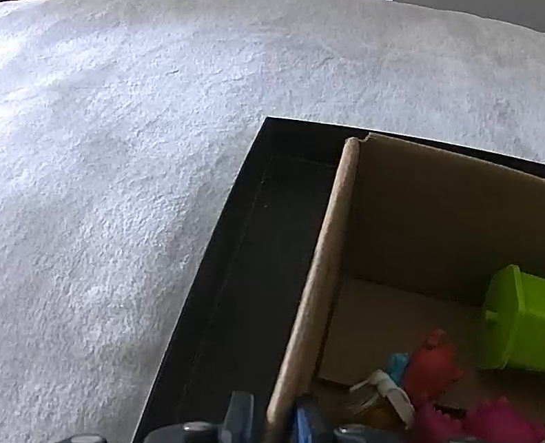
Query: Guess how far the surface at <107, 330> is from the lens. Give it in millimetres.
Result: 252 mm
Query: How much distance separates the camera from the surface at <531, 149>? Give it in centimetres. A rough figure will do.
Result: 39 cm
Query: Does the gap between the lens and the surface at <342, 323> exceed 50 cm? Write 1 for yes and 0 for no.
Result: 0
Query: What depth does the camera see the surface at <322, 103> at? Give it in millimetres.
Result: 433 mm
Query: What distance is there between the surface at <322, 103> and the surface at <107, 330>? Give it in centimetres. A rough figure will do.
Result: 27 cm
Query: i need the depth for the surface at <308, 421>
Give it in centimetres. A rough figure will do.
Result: 11 cm
